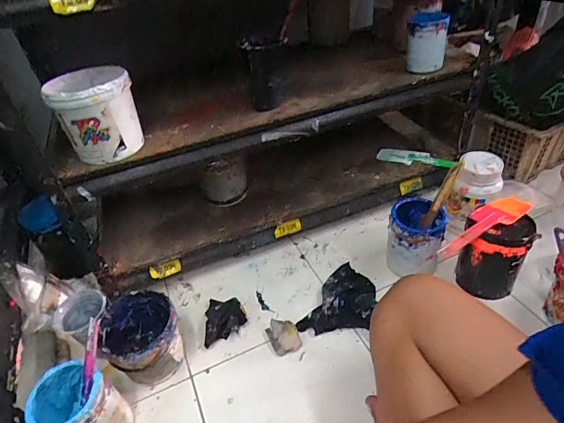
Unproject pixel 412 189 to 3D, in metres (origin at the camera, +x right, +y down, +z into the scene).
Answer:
(0.324, -0.054, 0.958)

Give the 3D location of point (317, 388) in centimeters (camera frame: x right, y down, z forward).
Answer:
(6.0, 29.8, 64.8)

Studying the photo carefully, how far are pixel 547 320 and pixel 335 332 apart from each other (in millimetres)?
385

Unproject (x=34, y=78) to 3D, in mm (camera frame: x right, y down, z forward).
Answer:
(-510, -275, 798)

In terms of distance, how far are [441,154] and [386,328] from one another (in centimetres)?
73.5

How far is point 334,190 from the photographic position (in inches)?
37.45

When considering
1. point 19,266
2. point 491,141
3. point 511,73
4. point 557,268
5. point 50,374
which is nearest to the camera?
point 50,374

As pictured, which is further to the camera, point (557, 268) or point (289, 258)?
point (289, 258)

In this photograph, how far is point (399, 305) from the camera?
498 millimetres

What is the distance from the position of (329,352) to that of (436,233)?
0.292m

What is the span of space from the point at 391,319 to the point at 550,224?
24.16 inches

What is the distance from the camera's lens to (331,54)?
650 mm

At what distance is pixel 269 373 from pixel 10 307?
45.7cm

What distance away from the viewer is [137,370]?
634mm

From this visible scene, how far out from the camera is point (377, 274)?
0.818 metres

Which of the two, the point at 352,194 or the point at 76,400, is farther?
the point at 352,194

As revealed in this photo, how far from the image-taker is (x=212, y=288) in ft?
2.756

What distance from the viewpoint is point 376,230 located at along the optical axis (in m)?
0.933

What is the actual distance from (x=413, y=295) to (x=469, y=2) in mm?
825

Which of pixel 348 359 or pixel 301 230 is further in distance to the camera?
pixel 301 230

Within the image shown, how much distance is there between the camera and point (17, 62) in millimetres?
778

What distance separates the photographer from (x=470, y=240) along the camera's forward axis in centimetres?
65.0

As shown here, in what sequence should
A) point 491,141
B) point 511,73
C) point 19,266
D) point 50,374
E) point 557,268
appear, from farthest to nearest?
point 491,141 > point 511,73 > point 19,266 > point 557,268 > point 50,374
